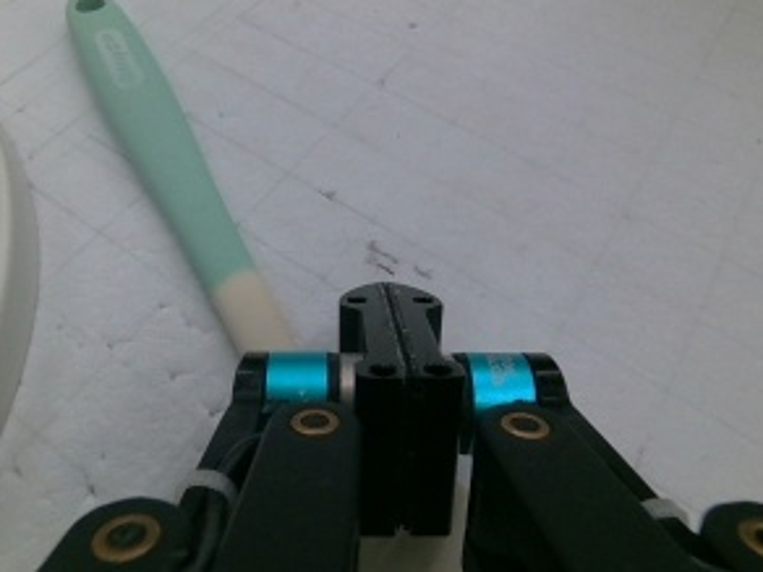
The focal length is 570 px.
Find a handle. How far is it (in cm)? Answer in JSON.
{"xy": [155, 150], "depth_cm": 13.1}
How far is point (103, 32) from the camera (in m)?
0.149
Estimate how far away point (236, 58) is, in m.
0.156
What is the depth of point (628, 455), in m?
0.105
